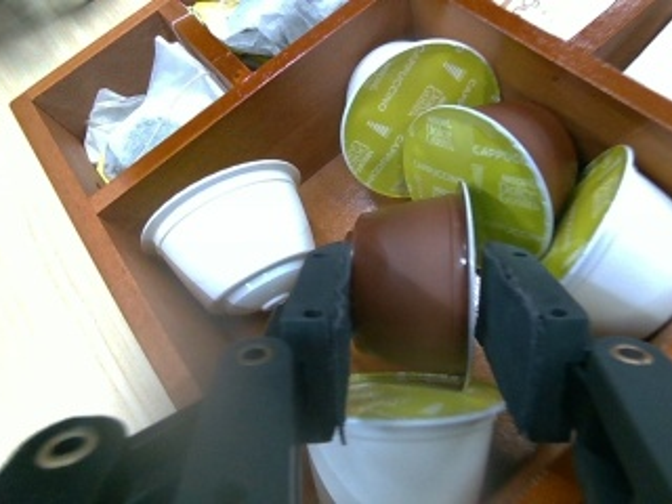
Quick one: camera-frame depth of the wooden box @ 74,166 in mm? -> Roughly 150 millimetres from the viewpoint.
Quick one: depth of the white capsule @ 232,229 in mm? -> Roughly 129 millimetres from the viewpoint.
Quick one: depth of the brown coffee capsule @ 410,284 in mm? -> Roughly 90 millimetres from the viewpoint.
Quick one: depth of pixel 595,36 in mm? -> Roughly 114 millimetres from the viewpoint.
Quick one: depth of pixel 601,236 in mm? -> Roughly 93 millimetres from the viewpoint.
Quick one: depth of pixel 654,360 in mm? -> Roughly 60 millimetres from the viewpoint.
